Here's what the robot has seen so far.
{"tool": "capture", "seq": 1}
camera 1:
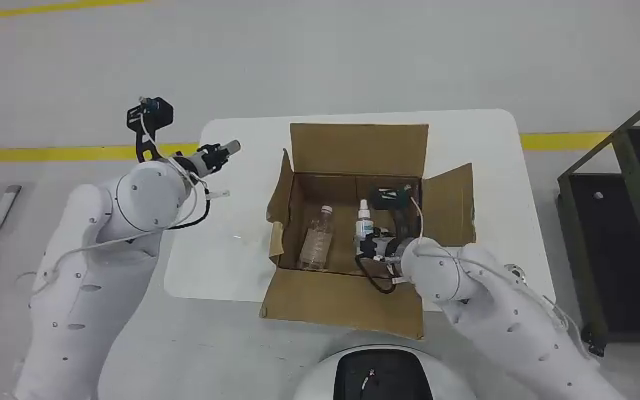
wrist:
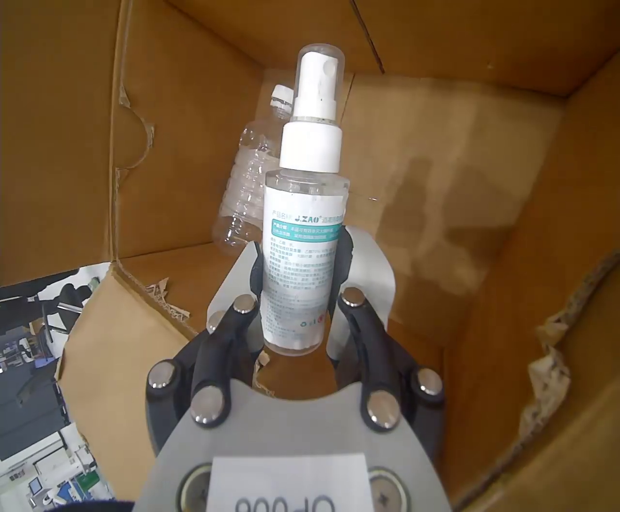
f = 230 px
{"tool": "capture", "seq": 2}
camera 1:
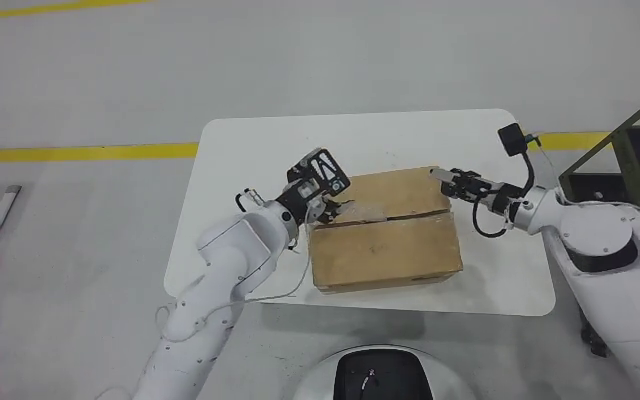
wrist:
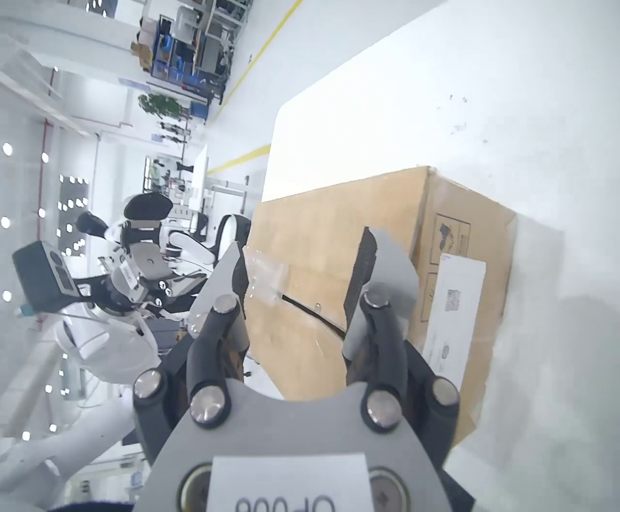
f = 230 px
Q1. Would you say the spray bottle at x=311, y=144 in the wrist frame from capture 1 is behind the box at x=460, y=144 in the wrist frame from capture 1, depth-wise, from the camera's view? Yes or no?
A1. No

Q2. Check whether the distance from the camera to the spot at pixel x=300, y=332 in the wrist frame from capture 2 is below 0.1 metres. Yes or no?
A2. No

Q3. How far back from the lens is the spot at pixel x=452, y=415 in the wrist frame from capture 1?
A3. 0.130 metres

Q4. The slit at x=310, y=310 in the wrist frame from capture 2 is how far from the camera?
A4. 0.230 metres

